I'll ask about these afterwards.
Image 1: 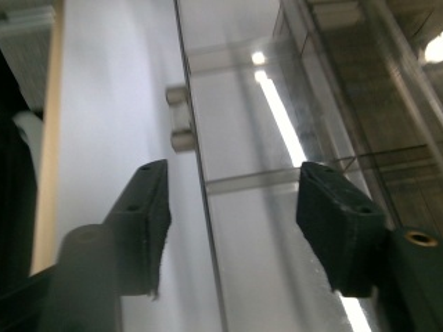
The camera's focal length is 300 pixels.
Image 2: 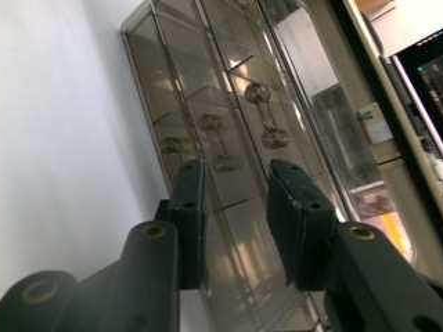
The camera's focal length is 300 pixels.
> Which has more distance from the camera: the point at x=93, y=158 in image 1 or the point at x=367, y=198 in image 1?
The point at x=93, y=158 in image 1, by depth.
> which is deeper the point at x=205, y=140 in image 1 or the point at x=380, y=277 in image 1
It's the point at x=205, y=140 in image 1.
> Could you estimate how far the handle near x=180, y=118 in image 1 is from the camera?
Approximately 237 mm.
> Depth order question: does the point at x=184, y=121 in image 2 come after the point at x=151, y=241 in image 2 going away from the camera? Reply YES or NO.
YES
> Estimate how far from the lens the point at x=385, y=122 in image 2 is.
It's roughly 1372 mm from the lens.
